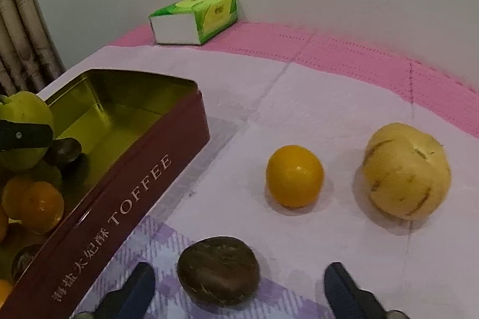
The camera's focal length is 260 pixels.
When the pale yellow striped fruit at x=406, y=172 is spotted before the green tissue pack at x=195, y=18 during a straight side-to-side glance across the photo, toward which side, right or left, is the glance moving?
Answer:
left
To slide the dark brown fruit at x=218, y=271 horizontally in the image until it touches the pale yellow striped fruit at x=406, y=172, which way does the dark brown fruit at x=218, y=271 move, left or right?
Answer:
right
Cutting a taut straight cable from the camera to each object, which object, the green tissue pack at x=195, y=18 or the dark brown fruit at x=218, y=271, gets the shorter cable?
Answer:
the dark brown fruit
